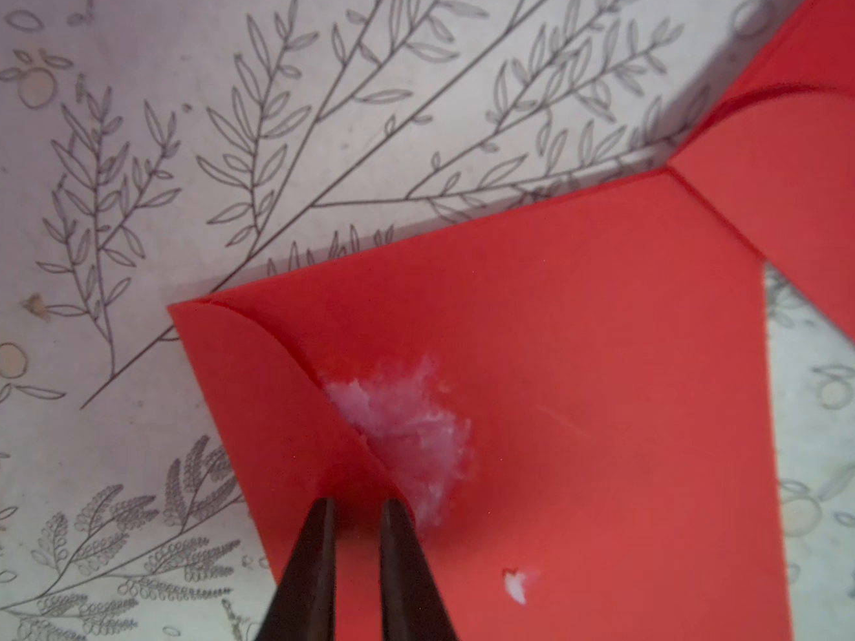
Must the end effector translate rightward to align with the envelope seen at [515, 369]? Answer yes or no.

Yes

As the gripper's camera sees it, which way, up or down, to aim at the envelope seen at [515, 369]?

Up

